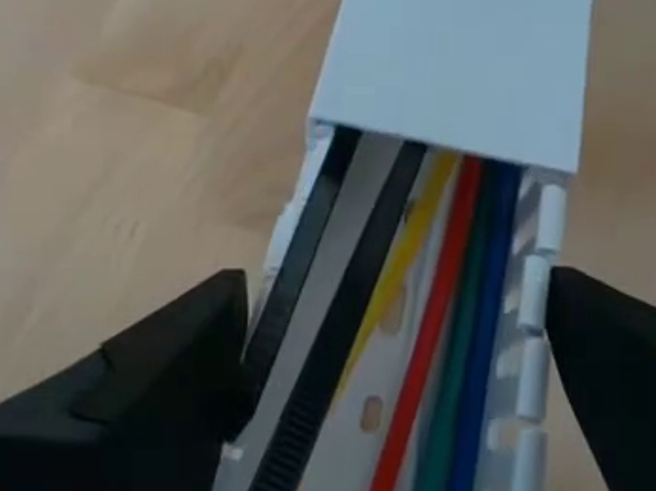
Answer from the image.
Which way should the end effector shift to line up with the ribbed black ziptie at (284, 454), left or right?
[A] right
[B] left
[B] left

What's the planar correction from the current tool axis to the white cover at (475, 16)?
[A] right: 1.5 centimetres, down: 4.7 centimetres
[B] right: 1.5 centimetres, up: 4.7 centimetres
[B] right: 1.5 centimetres, up: 4.7 centimetres

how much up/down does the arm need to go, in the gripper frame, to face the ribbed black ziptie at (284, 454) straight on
Down: 1.5 centimetres

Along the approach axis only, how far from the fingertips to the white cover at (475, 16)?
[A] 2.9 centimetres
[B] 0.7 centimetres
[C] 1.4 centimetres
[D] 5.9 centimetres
[A] 2.9 centimetres

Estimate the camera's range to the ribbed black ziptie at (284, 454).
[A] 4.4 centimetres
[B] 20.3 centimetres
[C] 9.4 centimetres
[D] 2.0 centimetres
[C] 9.4 centimetres

